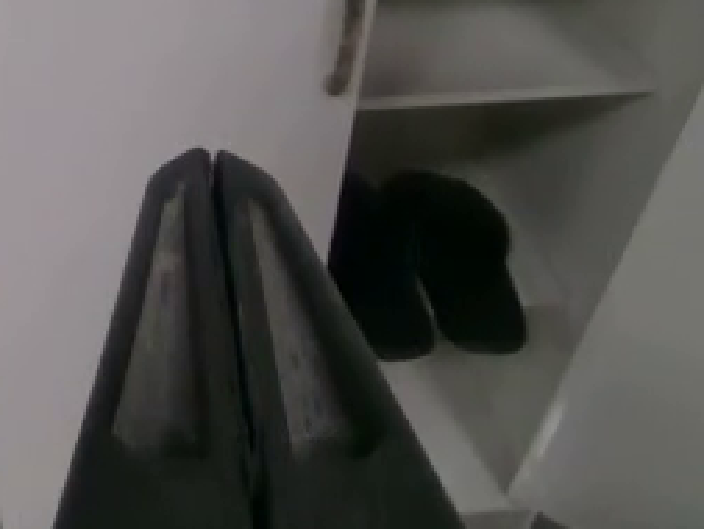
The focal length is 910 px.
Which is at a greater distance from the camera, the spot at pixel (571, 508) or the white cabinet seen at (118, 15)?

The spot at pixel (571, 508)

Along the viewing direction, how far away is the spot at pixel (218, 96)?

42.5 cm

Could you figure out which of the spot at pixel (644, 335) and the spot at pixel (32, 6) is farther away?

The spot at pixel (644, 335)

How far is the spot at pixel (596, 107) from me, looking through this camera?

64.2 cm

Distance from the spot at pixel (596, 107) to the white cabinet seen at (118, 15)?

36.5 cm

Compute the depth of the spot at pixel (697, 296) in camera coordinates.

60.8 cm

Distance of the spot at pixel (37, 410) from camera < 20 cm? Reply YES or NO.

NO

